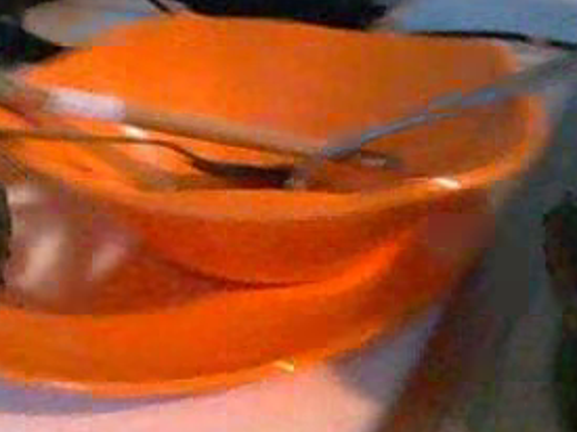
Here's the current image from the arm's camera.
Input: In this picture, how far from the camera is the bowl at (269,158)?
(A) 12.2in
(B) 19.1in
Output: (A) 12.2in
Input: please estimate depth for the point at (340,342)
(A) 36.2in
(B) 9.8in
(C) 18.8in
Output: (B) 9.8in
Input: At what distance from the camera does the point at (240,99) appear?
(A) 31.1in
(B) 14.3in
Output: (B) 14.3in
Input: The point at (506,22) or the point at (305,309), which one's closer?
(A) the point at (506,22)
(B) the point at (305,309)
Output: (B) the point at (305,309)
